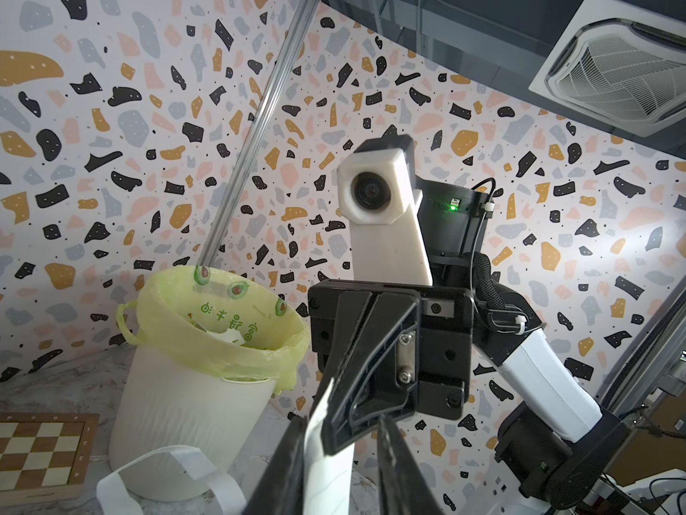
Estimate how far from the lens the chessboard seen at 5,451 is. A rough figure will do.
roughly 15in
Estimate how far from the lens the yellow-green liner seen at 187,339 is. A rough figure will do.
roughly 15in
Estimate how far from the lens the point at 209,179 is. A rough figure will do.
roughly 29in
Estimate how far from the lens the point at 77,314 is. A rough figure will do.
roughly 23in
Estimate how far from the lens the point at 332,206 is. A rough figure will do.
roughly 30in
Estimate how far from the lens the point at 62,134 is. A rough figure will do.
roughly 17in
